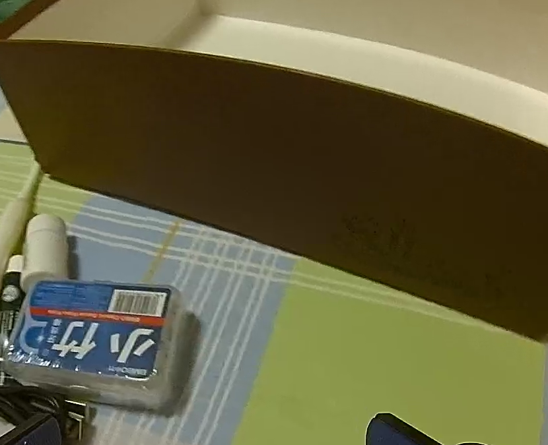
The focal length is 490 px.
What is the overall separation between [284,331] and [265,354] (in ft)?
0.052

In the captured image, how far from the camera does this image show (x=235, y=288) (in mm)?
261

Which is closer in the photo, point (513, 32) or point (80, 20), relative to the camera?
point (80, 20)

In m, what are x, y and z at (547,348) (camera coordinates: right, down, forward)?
(0.149, 0.061, 0.230)

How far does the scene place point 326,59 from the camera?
39.5 centimetres

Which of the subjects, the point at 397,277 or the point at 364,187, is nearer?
the point at 364,187

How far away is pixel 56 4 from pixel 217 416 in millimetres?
274

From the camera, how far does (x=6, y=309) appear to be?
241 millimetres

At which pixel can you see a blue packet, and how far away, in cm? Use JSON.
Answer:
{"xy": [98, 348], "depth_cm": 20.6}

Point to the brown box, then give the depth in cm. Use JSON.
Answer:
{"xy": [342, 186], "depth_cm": 21.8}

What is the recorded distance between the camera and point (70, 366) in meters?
0.200

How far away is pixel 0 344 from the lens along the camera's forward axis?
229mm

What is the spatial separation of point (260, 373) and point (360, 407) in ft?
0.166

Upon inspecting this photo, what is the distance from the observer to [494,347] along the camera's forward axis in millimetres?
233

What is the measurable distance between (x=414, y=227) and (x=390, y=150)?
43 mm

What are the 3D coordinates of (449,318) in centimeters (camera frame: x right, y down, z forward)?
(9.3, 4.7, 24.5)

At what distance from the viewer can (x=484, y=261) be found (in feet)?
0.691

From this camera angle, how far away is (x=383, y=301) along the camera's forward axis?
253 millimetres

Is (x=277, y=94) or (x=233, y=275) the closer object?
(x=277, y=94)
